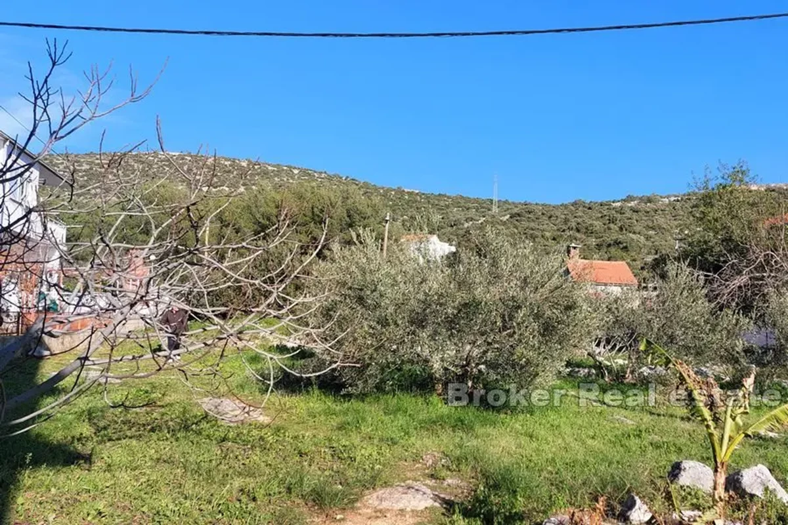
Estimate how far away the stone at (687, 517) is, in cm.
474.6
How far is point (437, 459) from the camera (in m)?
7.02
